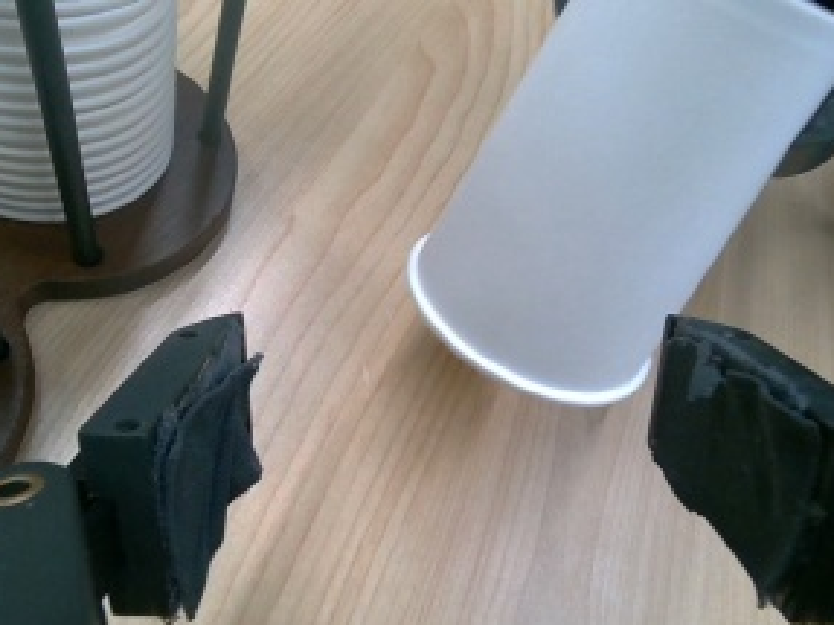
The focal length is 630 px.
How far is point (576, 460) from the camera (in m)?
0.213
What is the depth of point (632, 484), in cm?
21.5
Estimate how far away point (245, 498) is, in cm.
17.2
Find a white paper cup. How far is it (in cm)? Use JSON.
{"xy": [669, 94], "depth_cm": 12.5}
